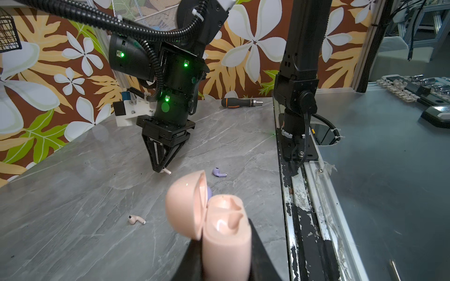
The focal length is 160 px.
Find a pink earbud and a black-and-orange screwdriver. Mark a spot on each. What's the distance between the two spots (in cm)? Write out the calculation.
Pink earbud: at (132, 218), depth: about 28.6 cm
Black-and-orange screwdriver: at (232, 102), depth: about 59.0 cm
Difference in the image plane: about 32.6 cm
Depth difference = 59.0 - 28.6 = 30.4 cm
Straight-line distance = sqrt(difference in the image plane^2 + depth difference^2) = sqrt(32.6^2 + 30.4^2) = 44.6 cm
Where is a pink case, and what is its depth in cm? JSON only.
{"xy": [233, 254], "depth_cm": 5.7}
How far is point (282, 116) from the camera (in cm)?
49.5
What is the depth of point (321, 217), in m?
0.255
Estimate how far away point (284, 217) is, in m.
0.266
